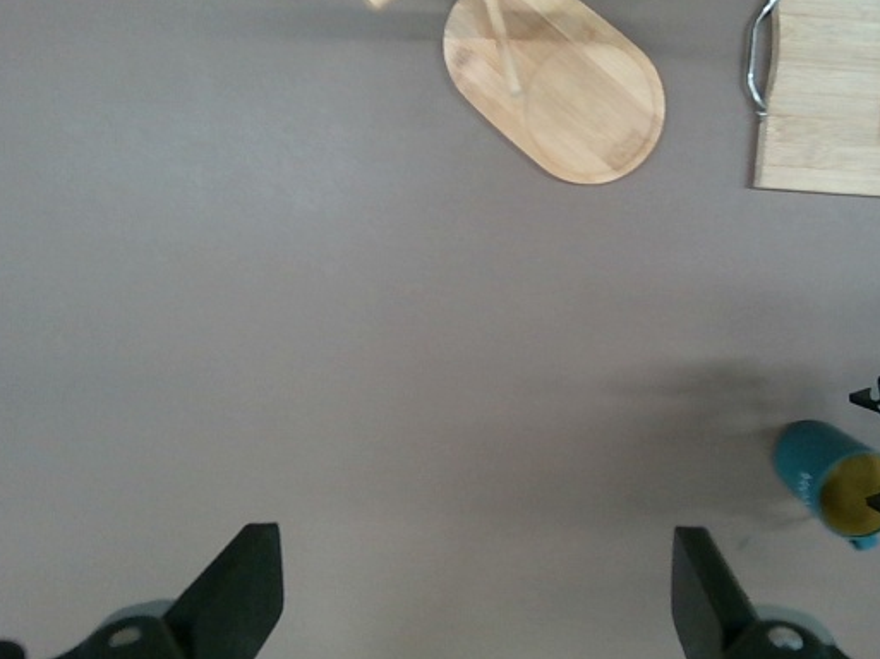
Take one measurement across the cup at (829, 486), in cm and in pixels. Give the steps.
True size ≈ 7.3 cm
Edge pixels: (812, 512), (859, 442)
Apparent size = sqrt((859 - 812)^2 + (512 - 442)^2) = 84 px
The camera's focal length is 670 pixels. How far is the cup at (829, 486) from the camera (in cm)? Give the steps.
Depth = focal length * true size / apparent size = 670 * 7.3 / 84 = 58.2 cm
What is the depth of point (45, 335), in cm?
62.4
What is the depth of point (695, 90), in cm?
61.7
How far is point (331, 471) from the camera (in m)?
0.653
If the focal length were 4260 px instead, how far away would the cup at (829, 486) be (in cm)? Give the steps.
Depth = focal length * true size / apparent size = 4260 * 7.3 / 84 = 370.2 cm
